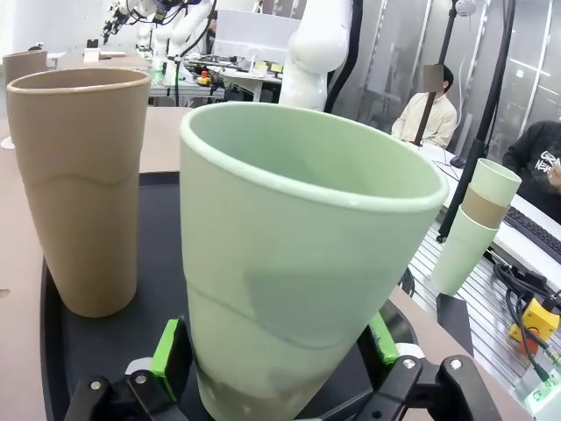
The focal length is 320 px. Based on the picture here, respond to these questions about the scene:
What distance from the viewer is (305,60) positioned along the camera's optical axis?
59.3cm

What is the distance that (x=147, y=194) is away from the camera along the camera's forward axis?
34.3cm

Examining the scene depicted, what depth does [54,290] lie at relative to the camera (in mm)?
187

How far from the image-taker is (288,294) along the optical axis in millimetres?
75

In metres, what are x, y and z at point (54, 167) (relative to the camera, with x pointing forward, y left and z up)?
(0.121, 0.101, 0.023)

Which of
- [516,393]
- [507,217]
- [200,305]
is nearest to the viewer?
[200,305]

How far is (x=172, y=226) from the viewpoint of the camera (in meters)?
0.302

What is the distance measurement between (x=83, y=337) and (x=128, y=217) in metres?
0.090

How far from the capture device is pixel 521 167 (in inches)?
47.43

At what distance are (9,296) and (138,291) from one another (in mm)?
114

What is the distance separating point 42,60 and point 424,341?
0.631 m

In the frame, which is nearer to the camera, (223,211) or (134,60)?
(223,211)

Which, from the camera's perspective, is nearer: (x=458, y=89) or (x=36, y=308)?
(x=36, y=308)

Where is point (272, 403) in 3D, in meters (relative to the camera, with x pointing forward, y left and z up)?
(0.111, 0.001, -0.074)

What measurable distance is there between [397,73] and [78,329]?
118.35 inches

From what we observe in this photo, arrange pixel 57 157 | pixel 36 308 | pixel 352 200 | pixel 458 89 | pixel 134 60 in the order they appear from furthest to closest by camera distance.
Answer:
1. pixel 458 89
2. pixel 134 60
3. pixel 36 308
4. pixel 57 157
5. pixel 352 200

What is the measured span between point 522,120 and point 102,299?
8.800 ft

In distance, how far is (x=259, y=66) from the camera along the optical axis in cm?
208.1

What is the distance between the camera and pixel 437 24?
207.7 cm

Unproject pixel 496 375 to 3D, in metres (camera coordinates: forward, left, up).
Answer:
(0.362, -0.342, -0.245)

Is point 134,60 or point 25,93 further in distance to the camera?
point 134,60

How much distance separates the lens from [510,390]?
0.328 m

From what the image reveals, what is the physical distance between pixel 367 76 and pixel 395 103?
0.425m
